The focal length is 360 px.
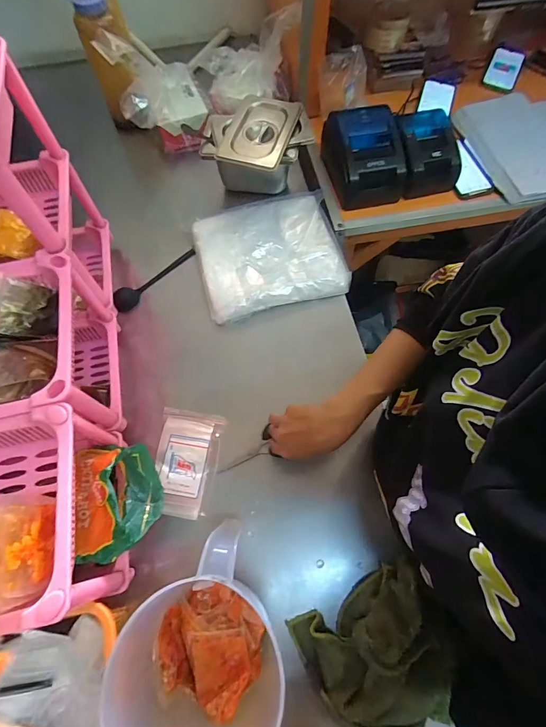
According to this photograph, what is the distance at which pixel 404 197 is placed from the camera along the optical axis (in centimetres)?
75.8

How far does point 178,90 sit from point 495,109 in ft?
2.399

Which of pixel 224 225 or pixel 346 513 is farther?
pixel 224 225

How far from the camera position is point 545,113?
861 mm

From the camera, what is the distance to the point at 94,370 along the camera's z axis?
60.2 centimetres

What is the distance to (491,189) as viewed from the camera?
765 millimetres

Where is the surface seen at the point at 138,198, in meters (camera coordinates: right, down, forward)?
(-0.394, -0.486, 1.059)

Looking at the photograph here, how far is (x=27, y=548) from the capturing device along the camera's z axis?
327 millimetres

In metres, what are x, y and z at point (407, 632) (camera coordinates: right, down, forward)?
(0.153, 0.304, 0.407)

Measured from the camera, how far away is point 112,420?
0.505 metres

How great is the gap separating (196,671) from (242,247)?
24.04 inches

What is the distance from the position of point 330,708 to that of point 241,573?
0.173 meters

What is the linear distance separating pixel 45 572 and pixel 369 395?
14.78 inches

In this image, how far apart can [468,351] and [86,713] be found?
556 mm

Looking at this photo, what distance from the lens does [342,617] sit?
0.475m

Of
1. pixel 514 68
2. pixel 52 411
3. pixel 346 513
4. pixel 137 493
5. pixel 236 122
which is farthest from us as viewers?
pixel 514 68

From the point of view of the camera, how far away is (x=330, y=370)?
687 millimetres

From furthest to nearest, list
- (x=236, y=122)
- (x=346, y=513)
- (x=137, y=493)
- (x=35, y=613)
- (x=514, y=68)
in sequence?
(x=514, y=68) → (x=236, y=122) → (x=346, y=513) → (x=137, y=493) → (x=35, y=613)

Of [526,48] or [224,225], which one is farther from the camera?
[526,48]

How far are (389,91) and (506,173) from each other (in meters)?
0.363

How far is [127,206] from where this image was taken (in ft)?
3.553

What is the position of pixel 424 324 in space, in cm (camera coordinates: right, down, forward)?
(16.8, -4.3, 39.8)
